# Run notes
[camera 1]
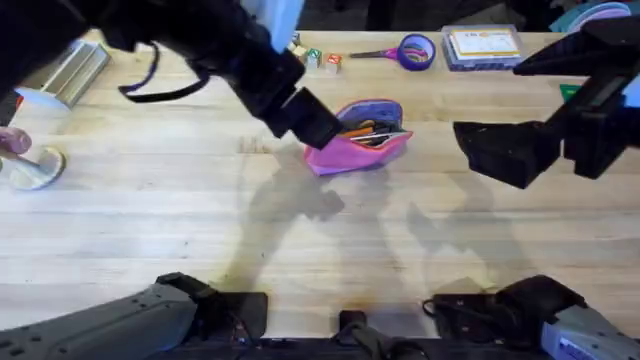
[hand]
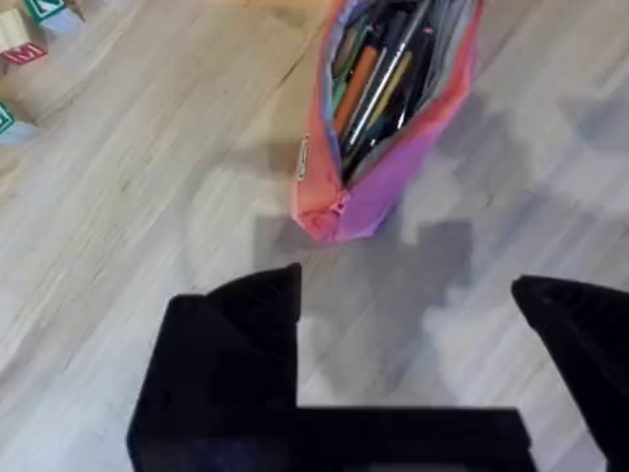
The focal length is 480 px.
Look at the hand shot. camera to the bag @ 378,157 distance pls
Roughly 343 mm from the viewpoint.
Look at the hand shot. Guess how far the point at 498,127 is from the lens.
Approximately 425 mm.
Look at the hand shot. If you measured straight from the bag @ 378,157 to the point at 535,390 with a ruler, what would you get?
Roughly 266 mm in a straight line.
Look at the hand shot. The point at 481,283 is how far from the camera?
432 mm or so.
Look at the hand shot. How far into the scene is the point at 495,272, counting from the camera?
431 mm from the camera.
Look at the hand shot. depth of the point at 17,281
The point at 17,281 sits about 426 mm away.
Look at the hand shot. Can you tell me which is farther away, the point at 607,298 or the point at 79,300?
That would be the point at 79,300.
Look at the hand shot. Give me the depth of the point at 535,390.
437 mm from the camera.
